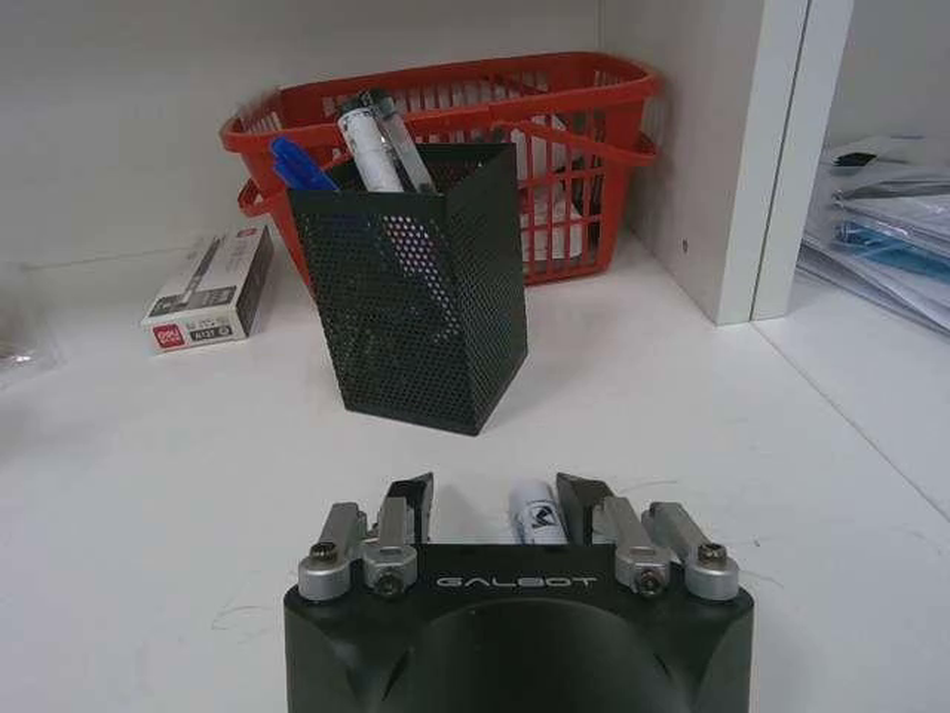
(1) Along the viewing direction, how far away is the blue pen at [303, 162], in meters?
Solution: It's about 0.22 meters away.
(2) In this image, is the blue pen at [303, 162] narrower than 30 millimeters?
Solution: Yes.
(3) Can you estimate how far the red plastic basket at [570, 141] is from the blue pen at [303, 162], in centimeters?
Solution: approx 15 centimeters
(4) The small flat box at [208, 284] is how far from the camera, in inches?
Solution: Roughly 15 inches.
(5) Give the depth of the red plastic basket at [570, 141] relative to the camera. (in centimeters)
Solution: I'd say 30 centimeters.
